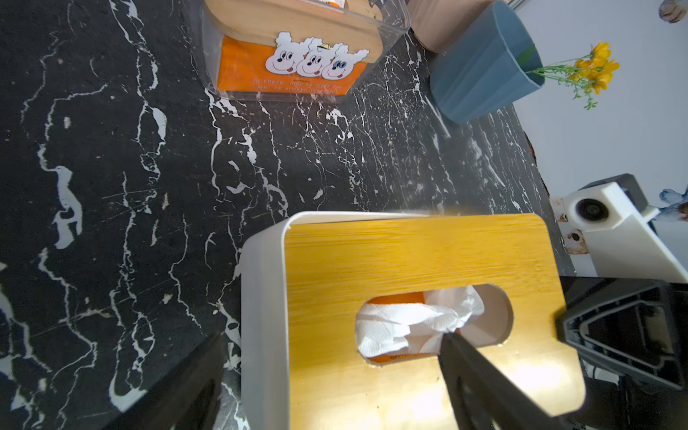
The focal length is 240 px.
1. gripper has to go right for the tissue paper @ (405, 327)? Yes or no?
Yes.
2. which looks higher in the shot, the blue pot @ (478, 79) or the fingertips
The blue pot @ (478, 79).
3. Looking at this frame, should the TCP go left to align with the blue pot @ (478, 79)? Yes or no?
No.
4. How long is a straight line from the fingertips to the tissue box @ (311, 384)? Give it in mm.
40
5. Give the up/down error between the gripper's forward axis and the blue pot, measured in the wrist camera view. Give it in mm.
up by 89
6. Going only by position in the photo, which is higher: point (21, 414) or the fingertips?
The fingertips.
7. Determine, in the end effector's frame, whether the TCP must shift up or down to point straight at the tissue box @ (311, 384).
down
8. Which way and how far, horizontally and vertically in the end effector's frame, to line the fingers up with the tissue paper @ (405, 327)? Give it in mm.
right by 42, down by 38
